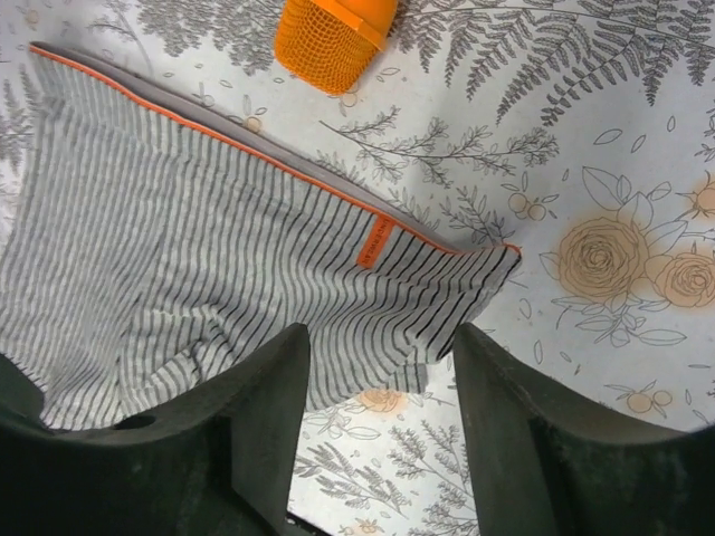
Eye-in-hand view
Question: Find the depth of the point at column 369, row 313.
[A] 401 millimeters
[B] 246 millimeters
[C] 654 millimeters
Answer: [B]

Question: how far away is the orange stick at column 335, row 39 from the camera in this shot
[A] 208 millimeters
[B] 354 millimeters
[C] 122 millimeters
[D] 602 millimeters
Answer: [A]

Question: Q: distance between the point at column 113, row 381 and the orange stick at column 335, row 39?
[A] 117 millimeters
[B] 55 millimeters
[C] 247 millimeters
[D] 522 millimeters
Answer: [C]

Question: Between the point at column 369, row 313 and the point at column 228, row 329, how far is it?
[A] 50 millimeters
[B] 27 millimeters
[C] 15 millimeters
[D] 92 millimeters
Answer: [D]

